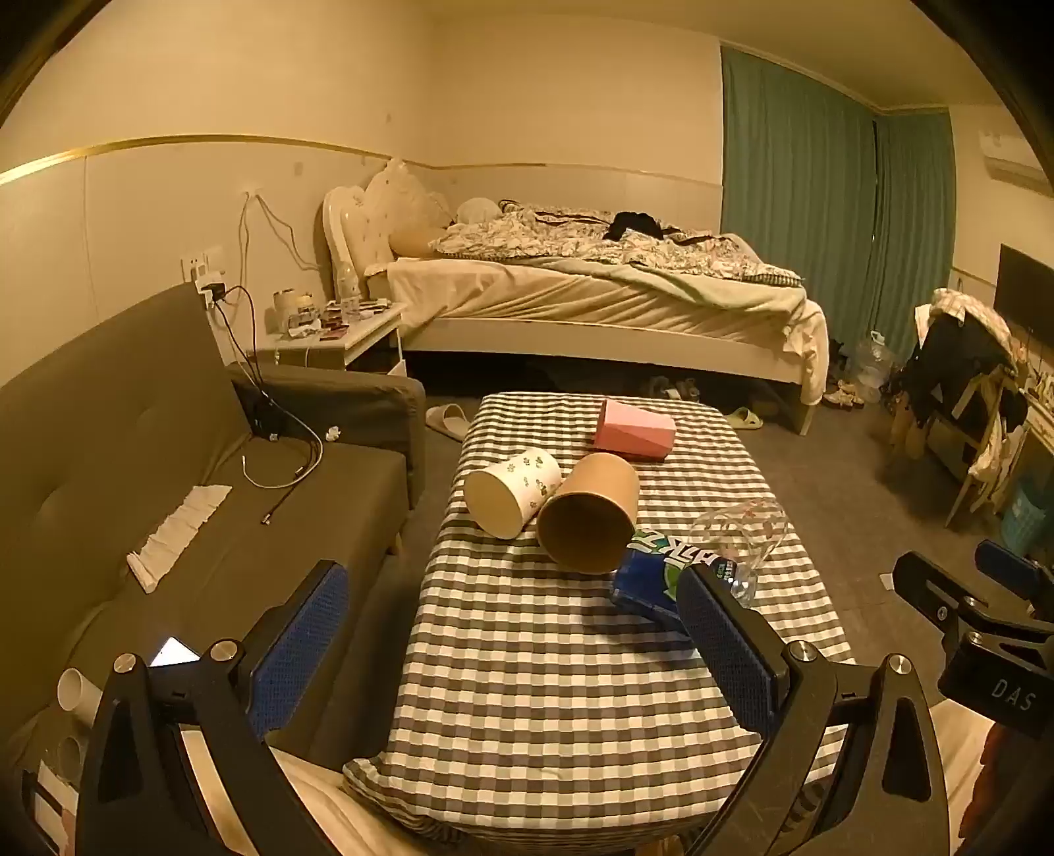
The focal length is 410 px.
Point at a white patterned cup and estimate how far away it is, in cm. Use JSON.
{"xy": [512, 491], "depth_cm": 35.3}
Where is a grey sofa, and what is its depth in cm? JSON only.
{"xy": [165, 475], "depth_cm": 64.1}
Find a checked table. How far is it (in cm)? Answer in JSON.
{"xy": [560, 691], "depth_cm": 25.7}
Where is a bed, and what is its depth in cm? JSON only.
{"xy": [593, 290], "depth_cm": 139.8}
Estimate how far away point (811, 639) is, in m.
0.264
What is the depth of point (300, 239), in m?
1.211
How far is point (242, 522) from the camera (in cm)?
66.3
